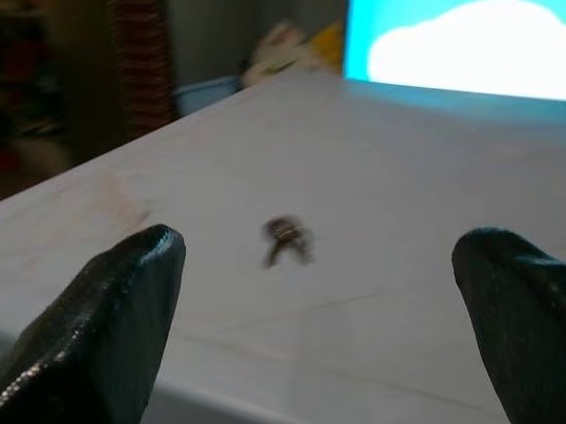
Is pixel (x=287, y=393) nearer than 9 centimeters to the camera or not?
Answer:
No
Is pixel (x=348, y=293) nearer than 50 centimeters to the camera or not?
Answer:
Yes
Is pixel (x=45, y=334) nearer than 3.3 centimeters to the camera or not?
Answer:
No
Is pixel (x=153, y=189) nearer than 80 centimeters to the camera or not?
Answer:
Yes
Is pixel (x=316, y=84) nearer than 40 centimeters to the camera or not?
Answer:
No
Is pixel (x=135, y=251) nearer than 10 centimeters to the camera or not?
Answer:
Yes
